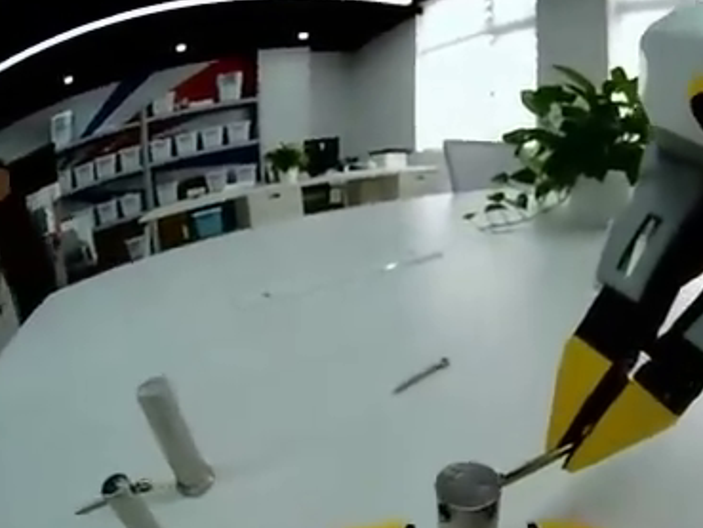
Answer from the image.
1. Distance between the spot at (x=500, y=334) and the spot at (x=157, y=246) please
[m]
4.596 m
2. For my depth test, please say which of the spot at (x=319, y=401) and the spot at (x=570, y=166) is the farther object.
The spot at (x=570, y=166)
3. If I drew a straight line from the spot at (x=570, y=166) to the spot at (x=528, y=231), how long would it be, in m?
0.164 m
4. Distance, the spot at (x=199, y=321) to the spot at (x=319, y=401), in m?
0.245 m
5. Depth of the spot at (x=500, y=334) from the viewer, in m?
0.320 m
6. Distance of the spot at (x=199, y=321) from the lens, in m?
0.448 m
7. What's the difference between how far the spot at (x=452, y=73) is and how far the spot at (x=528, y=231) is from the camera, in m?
3.047 m
